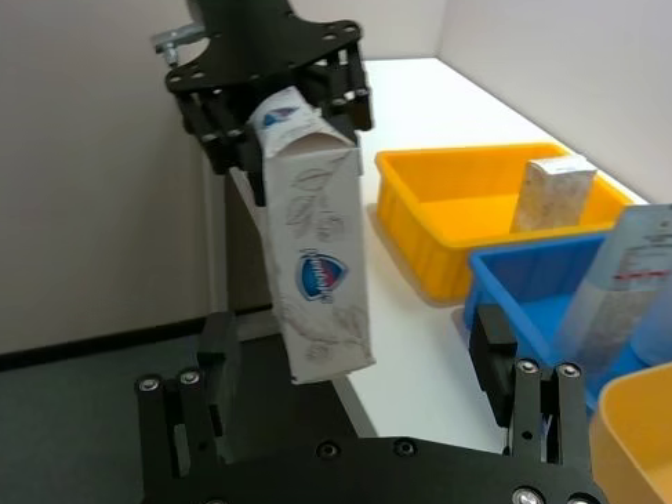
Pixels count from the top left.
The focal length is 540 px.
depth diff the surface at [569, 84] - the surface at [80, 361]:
-0.467 meters
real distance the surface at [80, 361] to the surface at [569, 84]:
1.196 meters
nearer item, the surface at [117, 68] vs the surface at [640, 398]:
The surface at [640, 398]
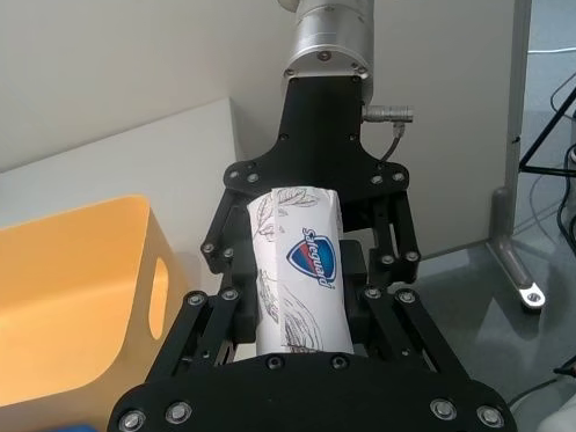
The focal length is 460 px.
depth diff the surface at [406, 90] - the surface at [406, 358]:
0.809 meters
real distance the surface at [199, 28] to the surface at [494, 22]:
0.562 meters
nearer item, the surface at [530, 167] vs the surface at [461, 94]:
The surface at [461, 94]
